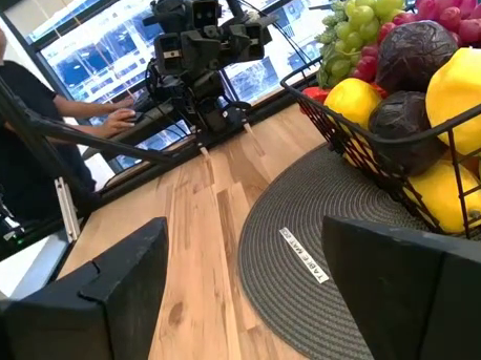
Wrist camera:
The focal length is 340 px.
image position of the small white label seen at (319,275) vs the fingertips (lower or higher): lower
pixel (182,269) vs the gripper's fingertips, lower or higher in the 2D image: lower
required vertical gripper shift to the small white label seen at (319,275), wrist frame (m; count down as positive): 0.14
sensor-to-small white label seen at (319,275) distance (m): 0.31
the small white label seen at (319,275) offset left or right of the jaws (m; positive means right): 0.08
